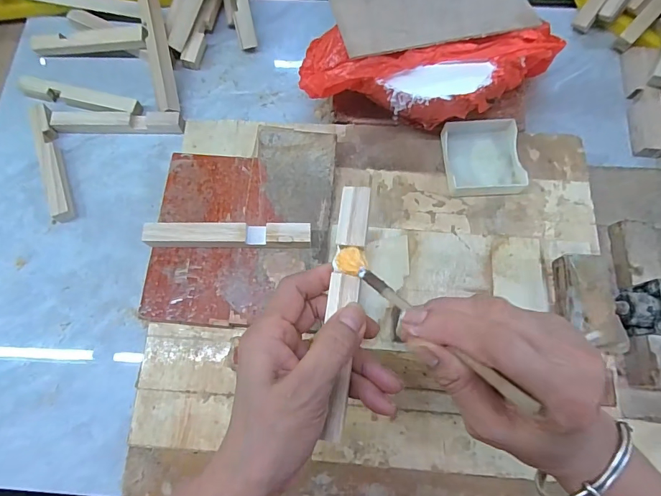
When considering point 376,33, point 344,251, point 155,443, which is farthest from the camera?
point 376,33

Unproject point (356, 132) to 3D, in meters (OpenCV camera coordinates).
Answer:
(0.026, -0.122, 0.434)

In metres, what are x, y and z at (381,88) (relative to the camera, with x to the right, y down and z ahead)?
(0.046, -0.146, 0.381)

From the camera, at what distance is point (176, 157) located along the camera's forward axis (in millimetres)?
396

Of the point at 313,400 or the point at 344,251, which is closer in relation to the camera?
the point at 313,400

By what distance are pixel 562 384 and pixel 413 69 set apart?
31.5 centimetres

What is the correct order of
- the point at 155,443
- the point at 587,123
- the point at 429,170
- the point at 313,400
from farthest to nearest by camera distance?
the point at 587,123 → the point at 429,170 → the point at 155,443 → the point at 313,400

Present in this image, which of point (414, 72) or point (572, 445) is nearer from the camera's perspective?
point (572, 445)

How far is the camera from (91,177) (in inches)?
17.70

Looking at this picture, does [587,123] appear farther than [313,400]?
Yes

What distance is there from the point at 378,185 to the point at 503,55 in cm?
16.0

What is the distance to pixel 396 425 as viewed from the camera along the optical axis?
1.120ft

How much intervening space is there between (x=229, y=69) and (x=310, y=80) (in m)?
0.181

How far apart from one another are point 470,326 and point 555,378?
0.041 m

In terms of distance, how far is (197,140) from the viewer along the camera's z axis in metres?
0.426

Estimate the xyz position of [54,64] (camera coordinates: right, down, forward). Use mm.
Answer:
(-345, -229, 492)

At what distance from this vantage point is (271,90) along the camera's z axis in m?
0.505

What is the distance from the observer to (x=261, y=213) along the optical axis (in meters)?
0.381

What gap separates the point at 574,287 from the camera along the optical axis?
0.357 meters

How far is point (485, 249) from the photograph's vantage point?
0.390 meters

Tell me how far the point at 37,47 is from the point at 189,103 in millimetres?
207

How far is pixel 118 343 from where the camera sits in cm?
39.5

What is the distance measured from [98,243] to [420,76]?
0.375 m
